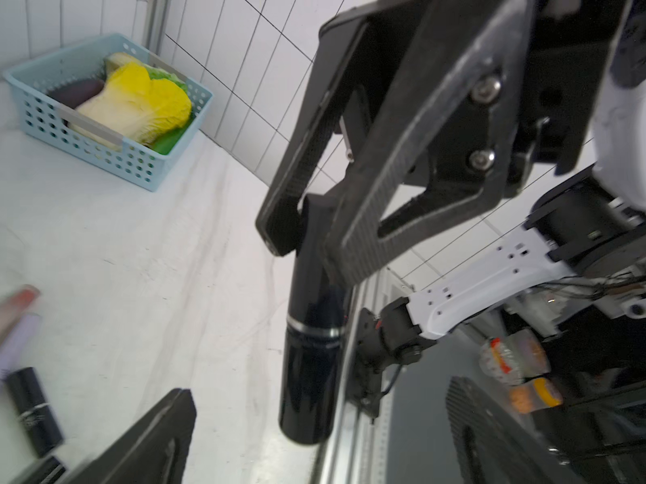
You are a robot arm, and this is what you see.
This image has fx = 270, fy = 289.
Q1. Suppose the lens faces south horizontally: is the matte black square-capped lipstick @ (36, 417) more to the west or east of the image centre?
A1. East

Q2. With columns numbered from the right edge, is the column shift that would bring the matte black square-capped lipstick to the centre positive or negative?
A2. Negative

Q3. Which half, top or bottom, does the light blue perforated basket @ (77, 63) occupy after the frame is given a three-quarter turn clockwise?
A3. Bottom

